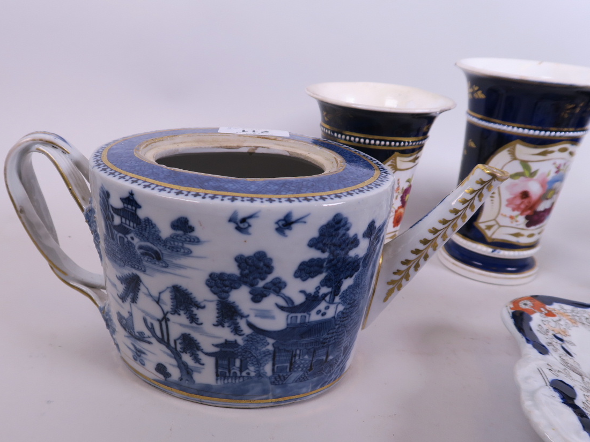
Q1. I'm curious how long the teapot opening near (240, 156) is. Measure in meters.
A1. 0.10 m

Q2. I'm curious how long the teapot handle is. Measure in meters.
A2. 0.09 m

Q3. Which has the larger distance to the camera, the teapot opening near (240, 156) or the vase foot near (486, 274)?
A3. the vase foot

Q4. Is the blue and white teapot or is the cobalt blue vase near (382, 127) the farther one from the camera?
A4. the cobalt blue vase

